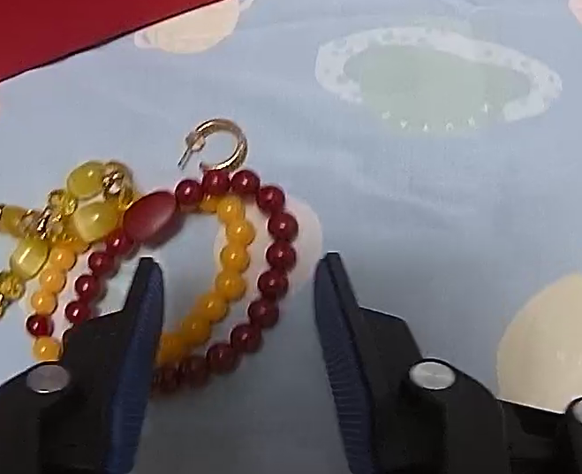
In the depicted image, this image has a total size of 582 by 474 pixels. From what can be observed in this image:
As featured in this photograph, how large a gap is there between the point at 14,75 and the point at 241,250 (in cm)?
12.0

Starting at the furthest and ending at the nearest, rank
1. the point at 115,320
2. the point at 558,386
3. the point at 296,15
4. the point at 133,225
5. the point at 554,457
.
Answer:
the point at 296,15
the point at 133,225
the point at 558,386
the point at 115,320
the point at 554,457

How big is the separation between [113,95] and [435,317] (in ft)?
0.408

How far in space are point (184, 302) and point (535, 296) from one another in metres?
0.091

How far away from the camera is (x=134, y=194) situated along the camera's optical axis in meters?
0.156

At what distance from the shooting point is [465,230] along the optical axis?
0.138 metres

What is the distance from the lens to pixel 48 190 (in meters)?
0.166

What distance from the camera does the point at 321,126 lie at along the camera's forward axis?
0.509 feet

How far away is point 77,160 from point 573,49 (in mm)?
163

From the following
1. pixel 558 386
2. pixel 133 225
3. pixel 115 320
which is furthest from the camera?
pixel 133 225

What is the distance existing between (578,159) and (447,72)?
47 mm

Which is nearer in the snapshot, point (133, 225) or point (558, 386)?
point (558, 386)

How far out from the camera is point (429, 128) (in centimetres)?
14.8

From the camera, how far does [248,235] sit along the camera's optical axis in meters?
0.146

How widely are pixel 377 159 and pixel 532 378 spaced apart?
0.072 meters

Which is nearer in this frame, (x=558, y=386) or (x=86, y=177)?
(x=558, y=386)

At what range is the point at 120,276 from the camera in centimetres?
15.0

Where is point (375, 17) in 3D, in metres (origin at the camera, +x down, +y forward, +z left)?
(-0.069, 0.165, -0.028)

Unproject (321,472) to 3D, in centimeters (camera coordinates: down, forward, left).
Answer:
(5.7, 12.5, -0.8)

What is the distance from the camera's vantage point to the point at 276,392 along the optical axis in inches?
5.25

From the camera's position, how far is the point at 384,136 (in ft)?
0.493

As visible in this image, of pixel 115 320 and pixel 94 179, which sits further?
pixel 94 179

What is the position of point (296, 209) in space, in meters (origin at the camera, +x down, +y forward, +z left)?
(-0.007, 0.149, -0.001)
